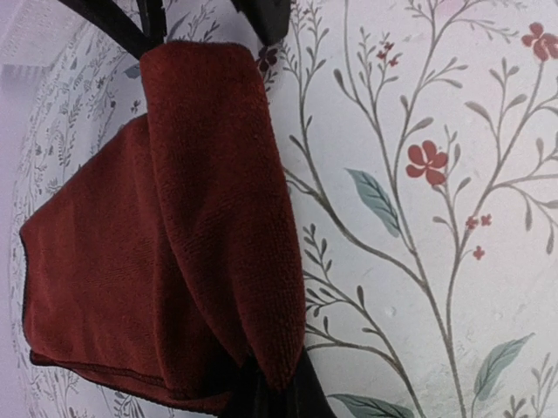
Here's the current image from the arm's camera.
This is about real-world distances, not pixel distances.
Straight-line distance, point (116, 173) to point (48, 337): 15.6 centimetres.
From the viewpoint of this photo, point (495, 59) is 8.0 centimetres away.
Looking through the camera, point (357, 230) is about 9.8 centimetres away.
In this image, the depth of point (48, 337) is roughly 17.6 centimetres.
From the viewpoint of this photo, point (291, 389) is 6.7 centimetres away.
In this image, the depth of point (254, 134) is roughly 10.2 centimetres.
